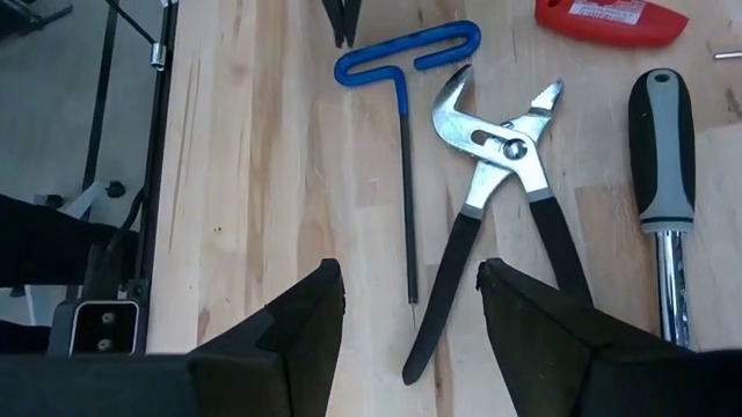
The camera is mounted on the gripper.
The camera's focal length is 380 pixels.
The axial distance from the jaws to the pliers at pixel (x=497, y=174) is 11.5cm.
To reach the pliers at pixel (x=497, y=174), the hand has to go right.
